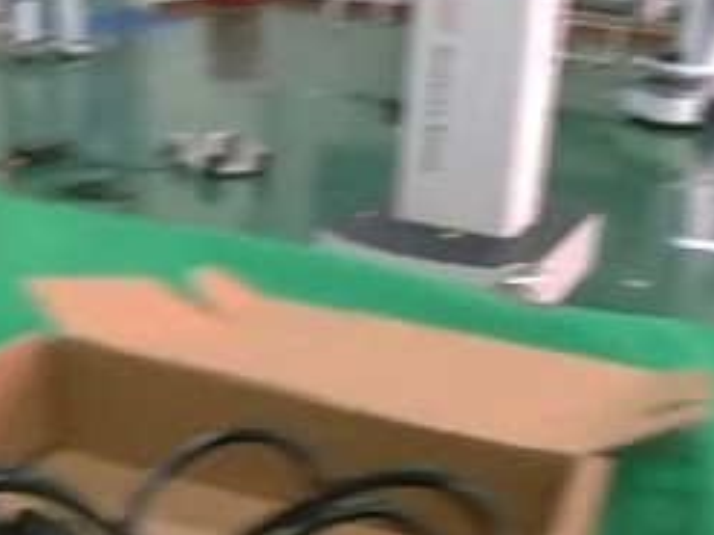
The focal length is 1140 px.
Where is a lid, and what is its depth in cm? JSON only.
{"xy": [487, 388], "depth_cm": 58.1}
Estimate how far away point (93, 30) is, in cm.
647.3
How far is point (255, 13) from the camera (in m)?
7.21
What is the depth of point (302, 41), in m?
7.06
